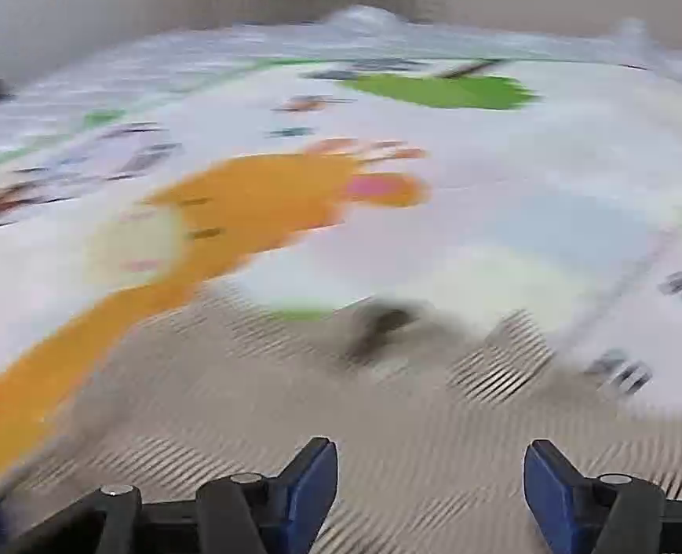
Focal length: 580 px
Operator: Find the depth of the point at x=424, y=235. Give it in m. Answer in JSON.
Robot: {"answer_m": 0.396}
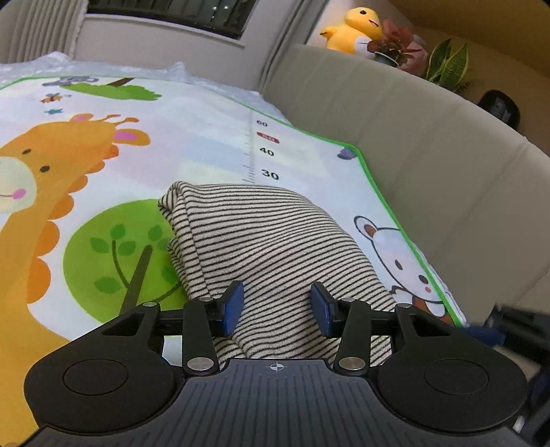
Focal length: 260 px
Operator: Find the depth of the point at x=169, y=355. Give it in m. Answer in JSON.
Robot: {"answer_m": 0.141}
